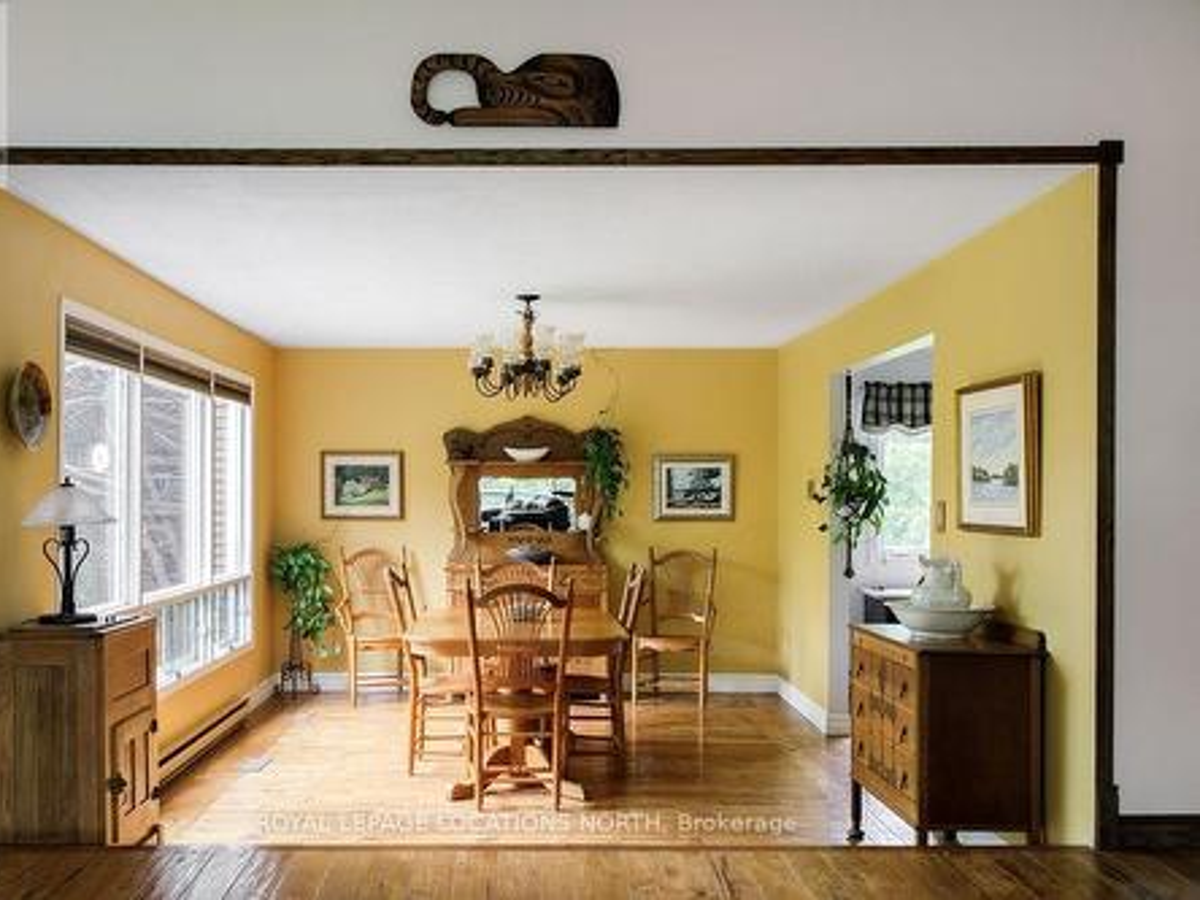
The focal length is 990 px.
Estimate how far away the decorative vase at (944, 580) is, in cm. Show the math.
Opposite edges: (909, 596), (970, 596)
True size: about 21.7 cm
Size in pixels = 970 - 909 = 61 px
Depth = focal length * true size / size in pixels = 990 * 21.7 / 61 = 352.2 cm
